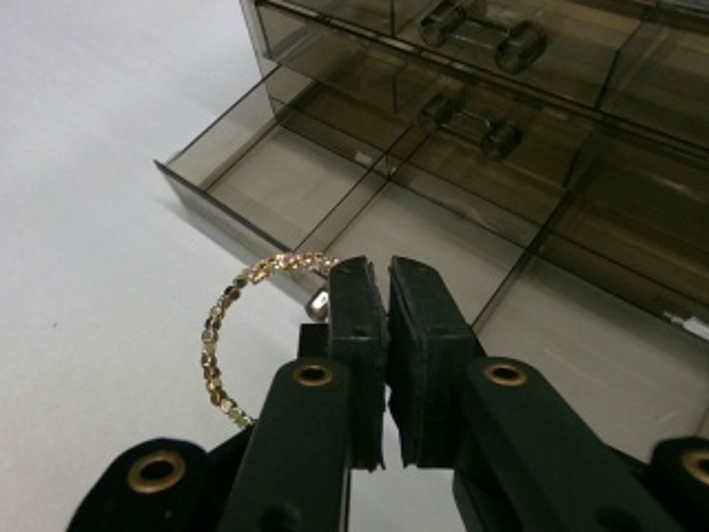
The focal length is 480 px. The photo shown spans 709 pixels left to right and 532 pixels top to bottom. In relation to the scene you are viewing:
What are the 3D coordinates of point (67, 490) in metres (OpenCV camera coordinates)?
(-0.102, 0.080, 0.167)

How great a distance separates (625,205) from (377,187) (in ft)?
0.332

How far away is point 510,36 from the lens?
0.432 ft

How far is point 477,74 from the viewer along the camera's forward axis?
15.2 cm

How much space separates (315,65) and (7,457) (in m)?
0.197

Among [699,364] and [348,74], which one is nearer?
[699,364]

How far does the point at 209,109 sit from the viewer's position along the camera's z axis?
0.895 feet

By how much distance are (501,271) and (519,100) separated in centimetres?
6.9

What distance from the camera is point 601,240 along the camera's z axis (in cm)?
17.2

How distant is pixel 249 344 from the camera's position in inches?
7.50

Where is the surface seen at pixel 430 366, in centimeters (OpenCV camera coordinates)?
(1.2, 1.5, 7.4)

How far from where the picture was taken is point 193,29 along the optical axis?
12.62 inches

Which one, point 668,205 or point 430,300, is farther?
point 668,205

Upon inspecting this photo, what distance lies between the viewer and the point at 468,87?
0.521 feet

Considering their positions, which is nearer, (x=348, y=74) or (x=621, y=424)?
(x=621, y=424)

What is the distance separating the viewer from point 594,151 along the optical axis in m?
0.147

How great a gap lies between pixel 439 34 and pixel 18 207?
0.764 feet
